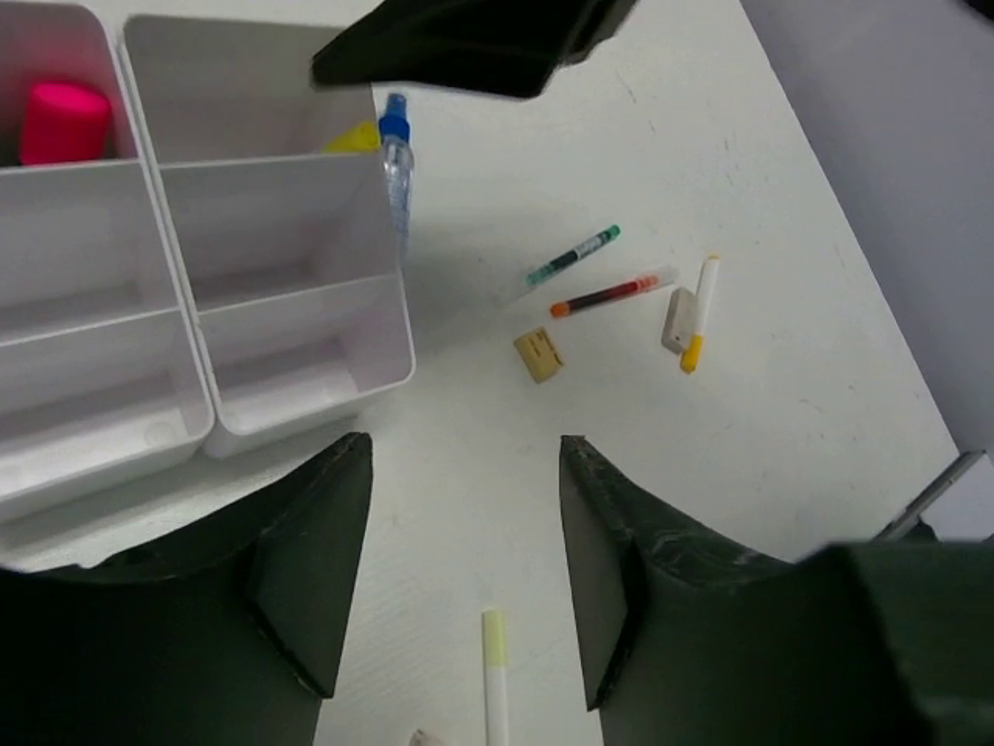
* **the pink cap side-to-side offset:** left by 6 inches
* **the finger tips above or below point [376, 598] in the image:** above
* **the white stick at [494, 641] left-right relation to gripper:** right
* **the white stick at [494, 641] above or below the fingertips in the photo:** below
